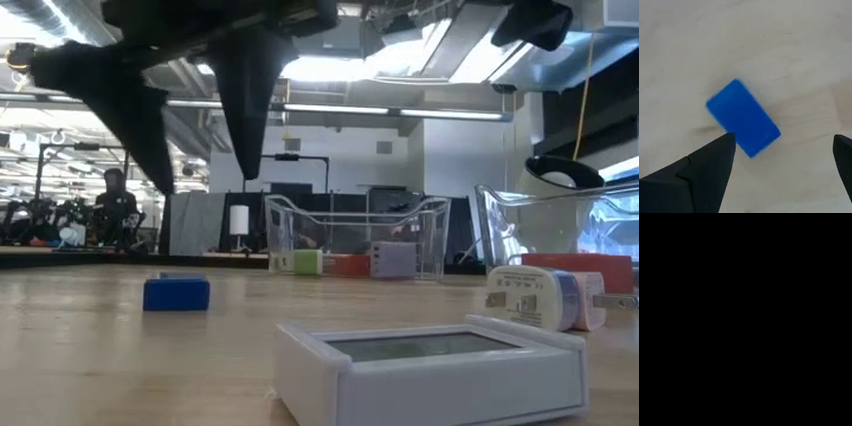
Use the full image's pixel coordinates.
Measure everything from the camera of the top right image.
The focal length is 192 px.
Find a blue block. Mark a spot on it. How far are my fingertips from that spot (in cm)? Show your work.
Where the fingertips would meet: pixel (783, 141), depth ≈ 11.0 cm
Blue block: pixel (743, 117), depth ≈ 16.5 cm
Forward = object depth - fingertip depth = 16.5 - 11.0 = 5.5 cm
Right of the fingertips ≈ -2.9 cm
Down from the fingertips ≈ -1.1 cm
Distance = sqrt(forward^2 + right^2 + down^2) = sqrt(5.5^2 + (-2.9)^2 + (-1.1)^2) = 6.3 cm
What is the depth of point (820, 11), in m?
0.18
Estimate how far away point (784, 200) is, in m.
0.19
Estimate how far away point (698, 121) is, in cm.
17.6
